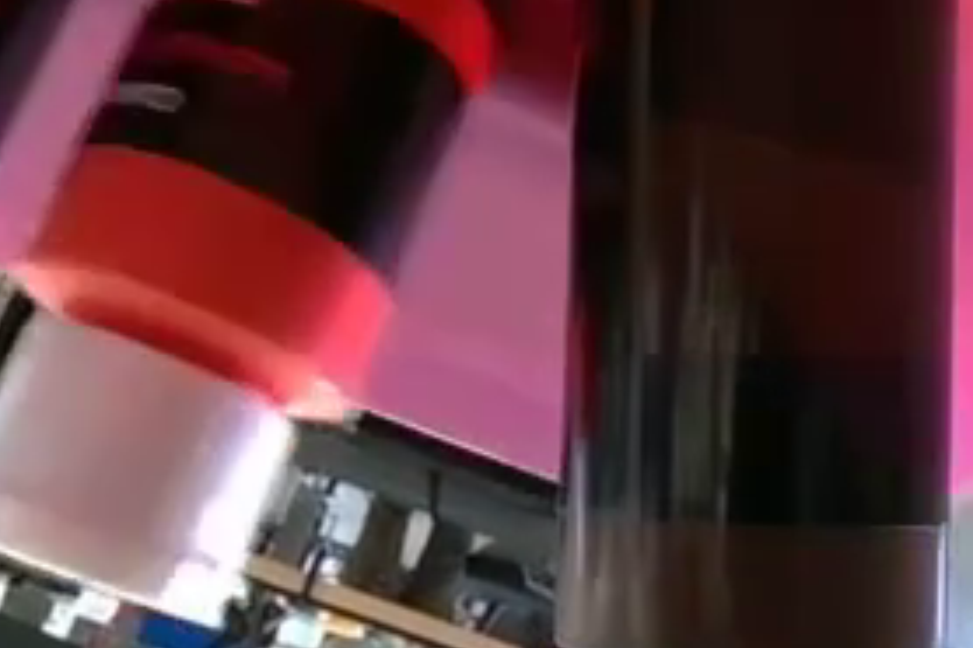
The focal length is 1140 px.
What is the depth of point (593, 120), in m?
0.095
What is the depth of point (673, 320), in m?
0.089
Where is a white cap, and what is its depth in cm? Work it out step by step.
Pixel: (120, 460)
Edge pixels: (77, 575), (158, 351)
Span in pixels = sqrt((158 - 77)**2 + (575 - 351)**2) = 238 px
Physical span ~ 2.1 cm
Distance from the camera = focal length * physical span / span in pixels = 1140 * 2.1 / 238 = 10.1 cm
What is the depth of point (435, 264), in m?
0.158
